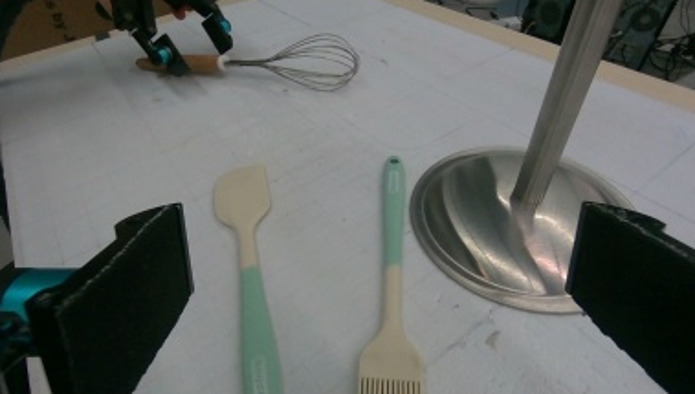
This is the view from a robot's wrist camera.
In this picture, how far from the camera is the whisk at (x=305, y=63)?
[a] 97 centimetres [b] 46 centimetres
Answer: b
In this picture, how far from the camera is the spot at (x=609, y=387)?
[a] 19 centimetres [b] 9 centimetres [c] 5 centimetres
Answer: a
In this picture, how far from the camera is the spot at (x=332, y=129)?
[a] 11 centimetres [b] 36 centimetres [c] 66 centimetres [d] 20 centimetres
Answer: b
